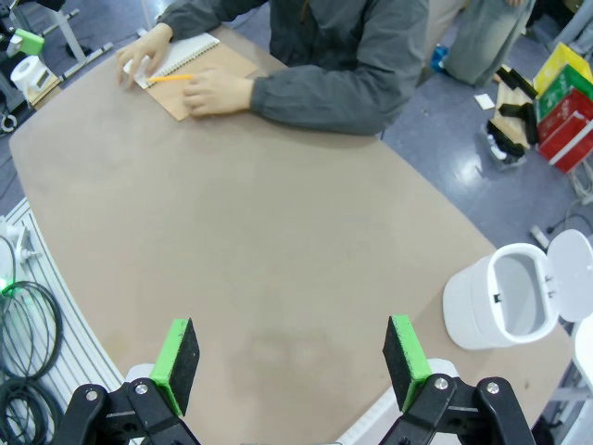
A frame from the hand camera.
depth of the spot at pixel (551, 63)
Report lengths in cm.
177.4 cm
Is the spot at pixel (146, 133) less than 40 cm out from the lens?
no
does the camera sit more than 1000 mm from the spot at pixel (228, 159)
no
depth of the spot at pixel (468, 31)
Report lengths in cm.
153.8 cm
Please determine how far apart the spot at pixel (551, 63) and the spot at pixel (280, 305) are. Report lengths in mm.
2696 mm
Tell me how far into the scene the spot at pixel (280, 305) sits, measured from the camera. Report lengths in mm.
483 mm
